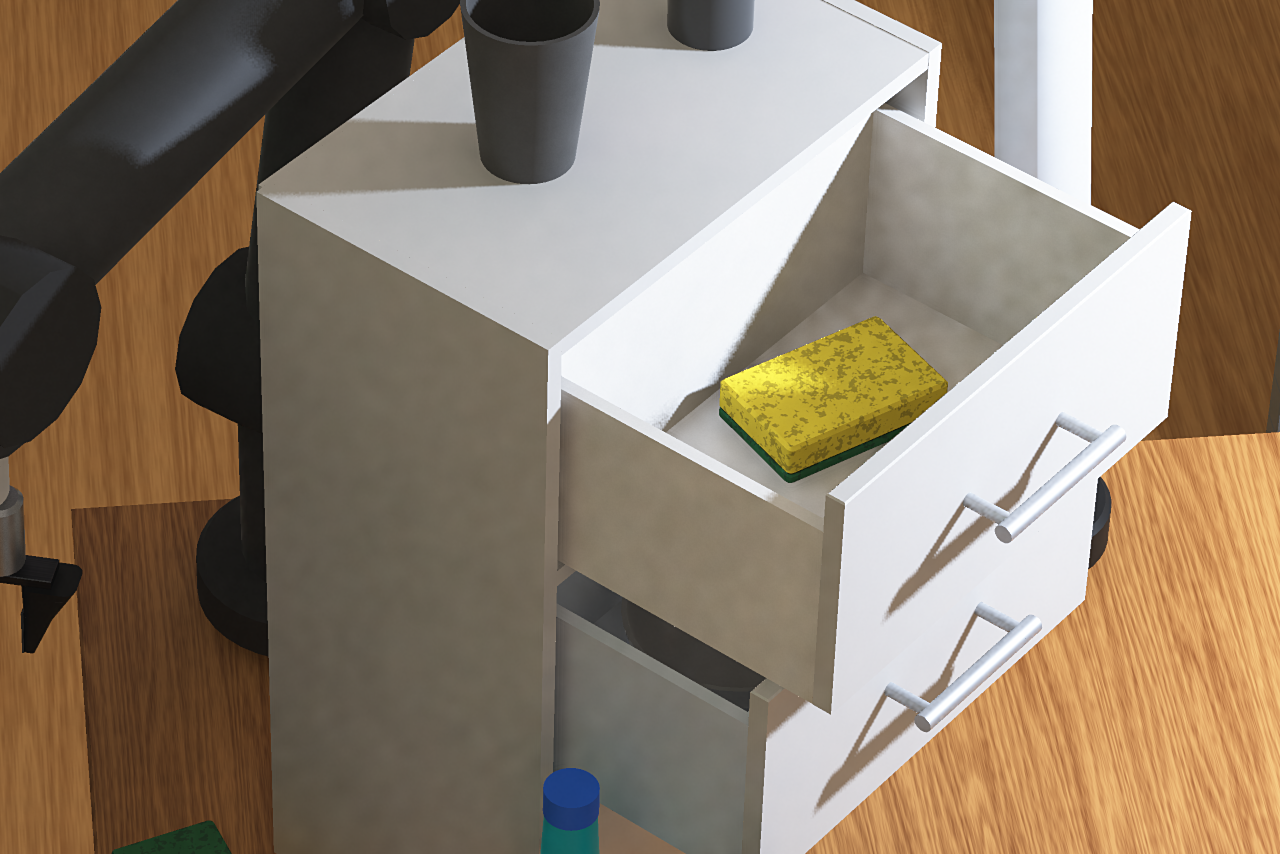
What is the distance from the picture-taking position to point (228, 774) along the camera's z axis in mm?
3243

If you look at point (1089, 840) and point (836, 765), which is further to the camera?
point (1089, 840)

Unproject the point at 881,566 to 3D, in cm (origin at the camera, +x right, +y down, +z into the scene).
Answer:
(12.2, 7.1, 278.7)

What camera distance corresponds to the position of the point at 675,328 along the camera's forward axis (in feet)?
9.622

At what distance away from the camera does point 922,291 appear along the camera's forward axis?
10.032 feet

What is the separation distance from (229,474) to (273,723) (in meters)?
1.661

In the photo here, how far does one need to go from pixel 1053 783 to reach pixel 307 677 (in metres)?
0.470

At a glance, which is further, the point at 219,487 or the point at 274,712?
the point at 219,487

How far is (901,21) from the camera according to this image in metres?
5.288

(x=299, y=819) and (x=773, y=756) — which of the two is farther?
(x=299, y=819)

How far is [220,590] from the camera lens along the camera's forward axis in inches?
130.36

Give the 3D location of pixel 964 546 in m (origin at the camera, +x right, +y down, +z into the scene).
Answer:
(0.168, 0.062, 2.858)

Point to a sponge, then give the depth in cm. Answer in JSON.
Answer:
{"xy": [830, 398], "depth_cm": 296.1}

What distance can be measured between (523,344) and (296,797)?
0.459m

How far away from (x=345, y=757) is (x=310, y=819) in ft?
0.238

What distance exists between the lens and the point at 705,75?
2.957 m

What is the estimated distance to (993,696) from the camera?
10.856ft

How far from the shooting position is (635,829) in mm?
3078
